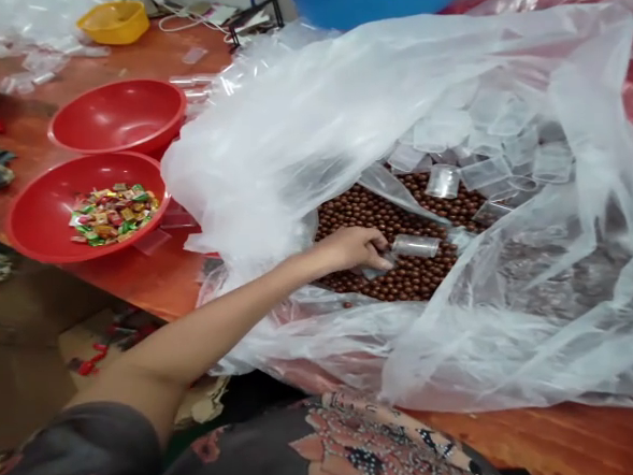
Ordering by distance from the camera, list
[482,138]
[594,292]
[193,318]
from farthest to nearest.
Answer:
[482,138], [594,292], [193,318]

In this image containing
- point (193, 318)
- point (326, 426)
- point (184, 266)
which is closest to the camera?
point (326, 426)

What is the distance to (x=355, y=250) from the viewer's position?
38.5 cm

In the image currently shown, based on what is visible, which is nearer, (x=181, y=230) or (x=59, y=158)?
(x=181, y=230)

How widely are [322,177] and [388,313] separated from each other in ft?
0.684

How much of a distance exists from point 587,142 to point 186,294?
53.6cm

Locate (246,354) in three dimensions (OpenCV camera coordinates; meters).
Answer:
(-0.080, 0.177, 0.380)

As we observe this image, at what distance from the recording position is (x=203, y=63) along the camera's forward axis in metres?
0.775

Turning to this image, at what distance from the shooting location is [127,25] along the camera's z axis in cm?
81.7

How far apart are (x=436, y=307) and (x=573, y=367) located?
13.6 cm

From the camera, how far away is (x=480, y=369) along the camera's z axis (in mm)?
322

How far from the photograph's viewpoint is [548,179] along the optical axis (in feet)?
1.278

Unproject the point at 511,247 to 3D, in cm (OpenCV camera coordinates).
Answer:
(21.6, 1.6, 37.8)

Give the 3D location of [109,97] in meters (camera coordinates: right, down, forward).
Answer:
(-0.381, -0.338, 0.619)

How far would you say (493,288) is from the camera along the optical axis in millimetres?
352

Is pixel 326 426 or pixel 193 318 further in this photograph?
pixel 193 318

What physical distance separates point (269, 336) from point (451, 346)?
7.63 inches

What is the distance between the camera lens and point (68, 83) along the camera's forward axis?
793 mm

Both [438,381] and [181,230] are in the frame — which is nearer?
[438,381]

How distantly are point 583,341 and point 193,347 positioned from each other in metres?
0.356

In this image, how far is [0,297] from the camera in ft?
2.359

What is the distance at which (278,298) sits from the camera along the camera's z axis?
0.346 metres

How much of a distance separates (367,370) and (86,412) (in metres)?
0.269
